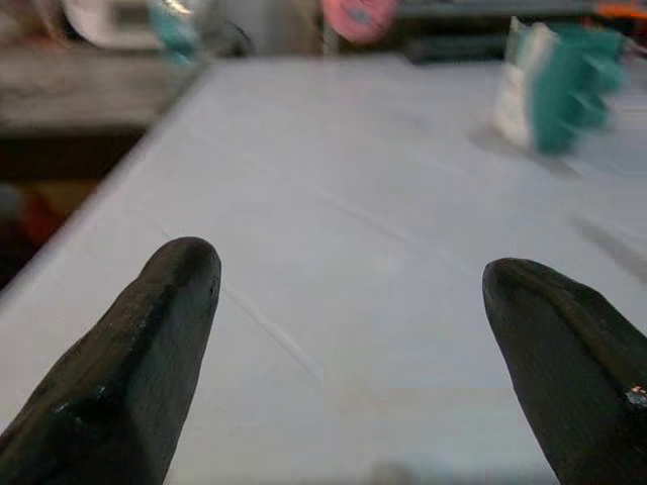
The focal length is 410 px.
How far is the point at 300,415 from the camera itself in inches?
6.40

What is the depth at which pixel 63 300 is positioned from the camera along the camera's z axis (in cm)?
21.9

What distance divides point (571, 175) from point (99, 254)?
0.35 m

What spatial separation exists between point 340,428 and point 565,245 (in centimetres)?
18.8

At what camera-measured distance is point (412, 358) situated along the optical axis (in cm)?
18.6

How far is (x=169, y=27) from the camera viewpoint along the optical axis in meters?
0.74

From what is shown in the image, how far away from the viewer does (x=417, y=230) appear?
0.886 feet

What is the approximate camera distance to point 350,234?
267 millimetres

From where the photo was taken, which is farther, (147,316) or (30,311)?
(30,311)

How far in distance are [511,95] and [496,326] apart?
0.35 meters

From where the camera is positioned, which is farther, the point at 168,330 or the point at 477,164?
the point at 477,164

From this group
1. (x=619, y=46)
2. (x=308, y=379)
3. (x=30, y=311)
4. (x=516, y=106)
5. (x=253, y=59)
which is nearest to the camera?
(x=308, y=379)

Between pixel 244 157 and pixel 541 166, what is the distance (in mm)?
259

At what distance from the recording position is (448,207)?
29.4cm

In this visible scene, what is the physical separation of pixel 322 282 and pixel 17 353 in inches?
5.93

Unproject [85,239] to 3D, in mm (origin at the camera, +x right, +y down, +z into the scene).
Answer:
(-158, -1, 267)

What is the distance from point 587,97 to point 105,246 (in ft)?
1.25

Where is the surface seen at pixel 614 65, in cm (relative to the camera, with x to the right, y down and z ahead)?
(22.2, -13.7, 31.5)

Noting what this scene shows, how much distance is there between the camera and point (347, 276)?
0.23 m

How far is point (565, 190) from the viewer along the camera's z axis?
12.30 inches

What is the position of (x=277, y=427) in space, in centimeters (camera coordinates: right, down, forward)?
(-1.9, 7.2, 15.8)

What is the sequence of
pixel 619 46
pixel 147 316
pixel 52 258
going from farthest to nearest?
pixel 619 46, pixel 52 258, pixel 147 316
